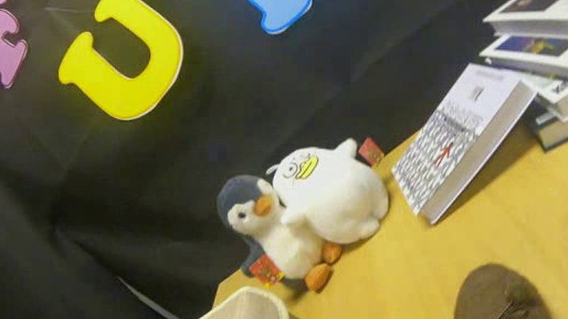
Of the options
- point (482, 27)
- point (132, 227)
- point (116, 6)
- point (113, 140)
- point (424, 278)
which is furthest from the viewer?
point (132, 227)

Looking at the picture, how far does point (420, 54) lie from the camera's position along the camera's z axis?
642 mm

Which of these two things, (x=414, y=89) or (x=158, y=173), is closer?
(x=414, y=89)

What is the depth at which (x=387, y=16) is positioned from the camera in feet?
2.03

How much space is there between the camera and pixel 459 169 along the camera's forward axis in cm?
42.2

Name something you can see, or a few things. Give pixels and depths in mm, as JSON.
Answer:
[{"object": "penguin", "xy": [270, 236], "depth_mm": 560}]

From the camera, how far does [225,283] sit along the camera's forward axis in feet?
2.97

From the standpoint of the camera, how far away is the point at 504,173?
415 mm

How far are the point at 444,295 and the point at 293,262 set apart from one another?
26.1 cm

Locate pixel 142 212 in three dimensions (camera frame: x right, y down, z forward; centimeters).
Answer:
(-38.4, 14.9, 91.6)

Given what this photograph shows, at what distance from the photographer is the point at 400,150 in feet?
2.30

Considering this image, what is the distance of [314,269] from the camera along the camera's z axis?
21.51 inches

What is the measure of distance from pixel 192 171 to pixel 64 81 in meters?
0.43

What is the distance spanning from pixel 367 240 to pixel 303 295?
15.4 cm

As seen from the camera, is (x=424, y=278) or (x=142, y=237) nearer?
(x=424, y=278)

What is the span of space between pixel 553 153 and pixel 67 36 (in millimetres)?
985

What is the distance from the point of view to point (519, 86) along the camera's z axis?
0.38m

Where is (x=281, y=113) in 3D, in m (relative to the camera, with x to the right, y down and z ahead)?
(-0.006, -0.111, 0.745)
